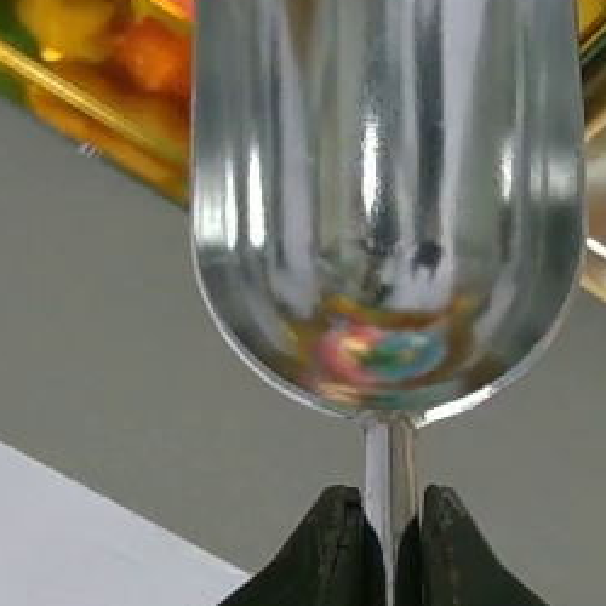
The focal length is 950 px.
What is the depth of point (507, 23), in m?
0.132
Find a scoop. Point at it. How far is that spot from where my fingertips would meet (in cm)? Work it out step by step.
Where the fingertips would meet: at (394, 513), depth ≈ 14.9 cm
Scoop: at (389, 124), depth ≈ 12.9 cm
Forward = object depth - fingertip depth = 12.9 - 14.9 = -2.0 cm
Right of the fingertips ≈ -0.1 cm
Down from the fingertips ≈ -5.5 cm
Distance = √(forward² + right² + down²) = √((-2.0)² + (-0.1)² + (-5.5)²) = 5.9 cm
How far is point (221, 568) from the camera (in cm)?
52.2
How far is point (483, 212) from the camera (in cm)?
13.3
